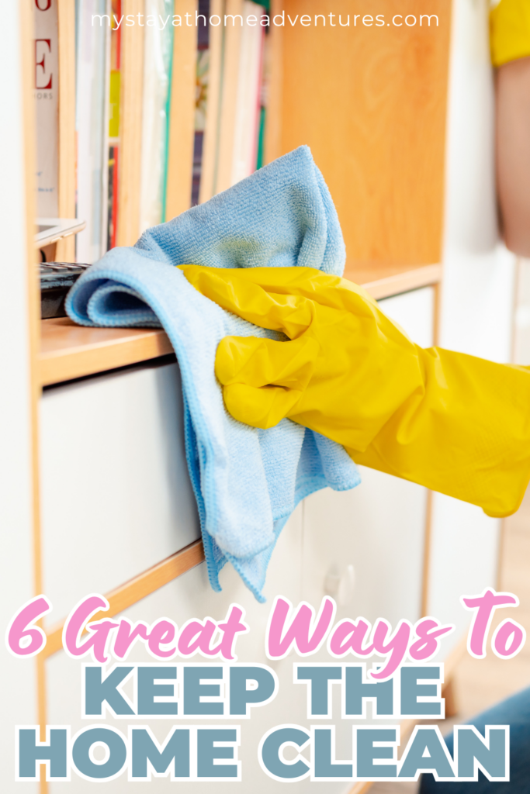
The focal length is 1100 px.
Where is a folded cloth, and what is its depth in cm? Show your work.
Pixel: (196, 327)
Endpoints: (216, 197), (260, 600)
Apparent size = sqrt((260 - 216)^2 + (600 - 197)^2) = 405 px
Actual size: about 28.0 cm
Depth = focal length * actual size / apparent size = 1100 * 28.0 / 405 = 76.0 cm
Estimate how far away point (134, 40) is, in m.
0.958
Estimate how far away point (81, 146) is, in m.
0.935
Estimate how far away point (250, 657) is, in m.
0.865
